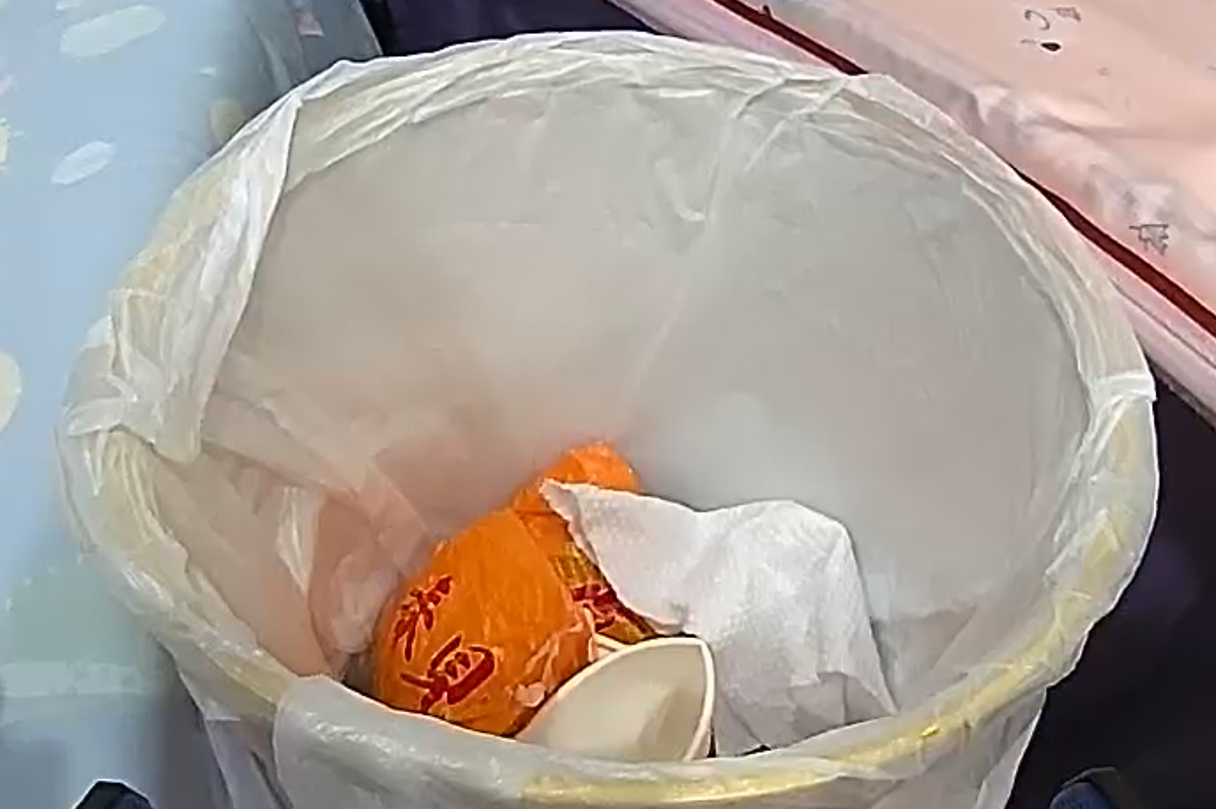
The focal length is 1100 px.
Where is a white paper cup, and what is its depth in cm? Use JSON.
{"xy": [630, 700], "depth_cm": 29.8}
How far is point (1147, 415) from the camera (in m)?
0.224
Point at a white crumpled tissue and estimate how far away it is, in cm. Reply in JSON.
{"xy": [762, 594], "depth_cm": 38.3}
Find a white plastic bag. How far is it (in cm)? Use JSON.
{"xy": [1107, 435], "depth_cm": 22.2}
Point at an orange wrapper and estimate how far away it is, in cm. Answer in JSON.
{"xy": [471, 638], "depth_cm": 35.2}
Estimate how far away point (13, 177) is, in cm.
33.6
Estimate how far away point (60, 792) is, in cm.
19.1
